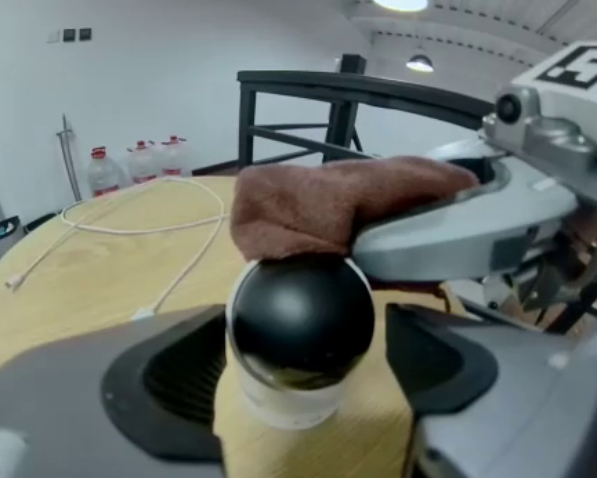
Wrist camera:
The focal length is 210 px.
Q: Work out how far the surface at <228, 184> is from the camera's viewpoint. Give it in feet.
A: 1.3 ft
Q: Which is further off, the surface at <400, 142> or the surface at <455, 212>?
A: the surface at <400, 142>
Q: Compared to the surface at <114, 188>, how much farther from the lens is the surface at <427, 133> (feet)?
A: 6.0 ft
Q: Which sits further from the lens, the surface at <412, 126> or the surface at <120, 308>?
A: the surface at <412, 126>
